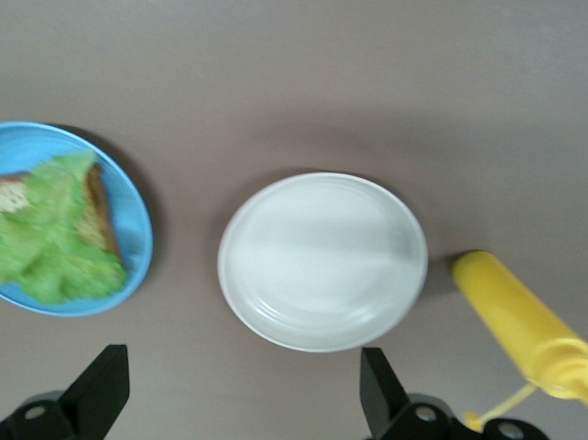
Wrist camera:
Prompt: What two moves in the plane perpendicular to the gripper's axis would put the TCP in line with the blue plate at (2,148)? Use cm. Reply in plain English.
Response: The in-plane displacement from the gripper axis to the blue plate at (2,148) amounts to 23.5 centimeters left and 9.4 centimeters up.

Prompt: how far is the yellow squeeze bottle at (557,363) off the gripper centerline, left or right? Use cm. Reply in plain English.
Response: 20.9 centimeters right.

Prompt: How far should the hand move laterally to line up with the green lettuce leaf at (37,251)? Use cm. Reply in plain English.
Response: For the green lettuce leaf at (37,251): 20.6 centimeters left.

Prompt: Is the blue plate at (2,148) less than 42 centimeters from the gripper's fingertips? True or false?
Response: True.

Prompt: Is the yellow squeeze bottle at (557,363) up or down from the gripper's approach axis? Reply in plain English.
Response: In the tool frame, the vertical direction toward the yellow squeeze bottle at (557,363) is down.

